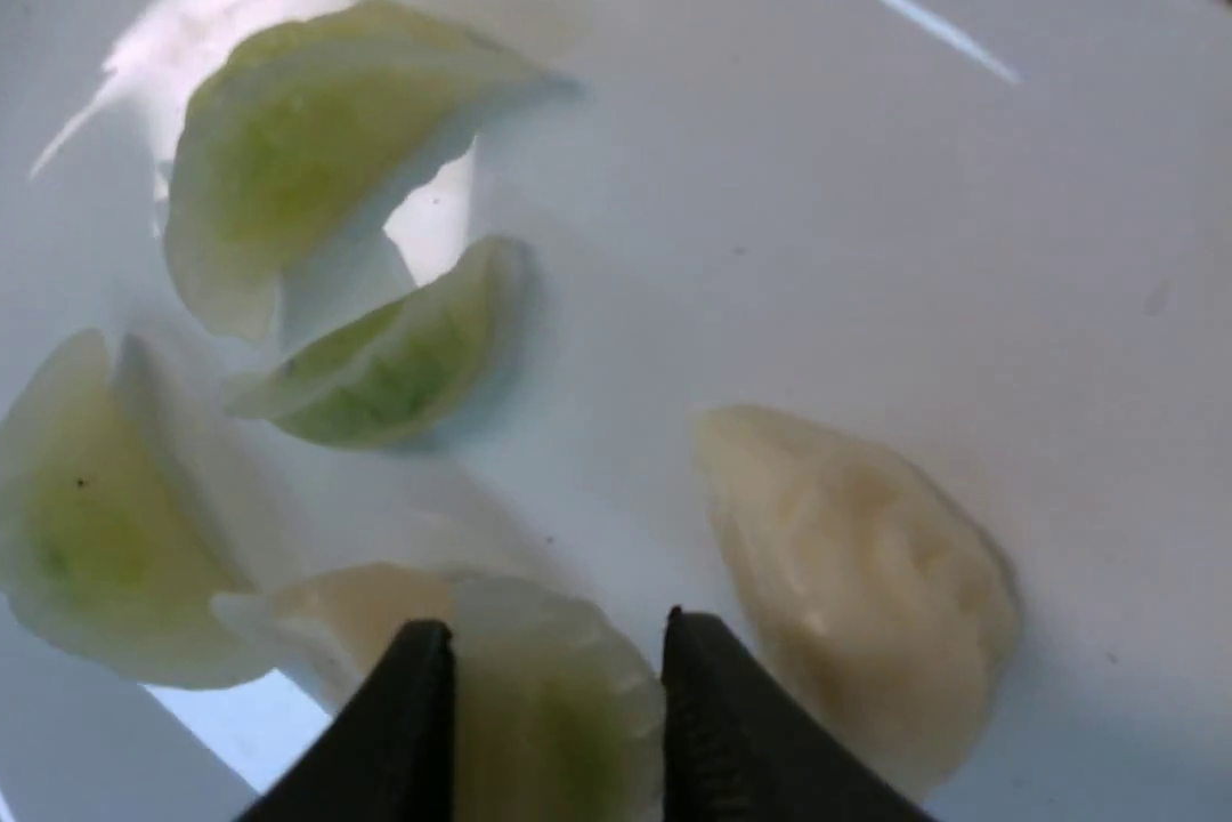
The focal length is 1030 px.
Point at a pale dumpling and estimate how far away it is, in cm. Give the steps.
Pixel: (869, 574)
Edges: (696, 429), (988, 713)
Apparent size = sqrt((988 - 696)^2 + (713 - 429)^2) = 407 px
Physical size ≈ 5.2 cm
Depth = focal length * physical size / apparent size = 1030 * 5.2 / 407 = 13.2 cm
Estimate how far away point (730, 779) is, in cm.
8.7
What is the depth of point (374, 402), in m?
0.15
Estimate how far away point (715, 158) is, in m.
0.15
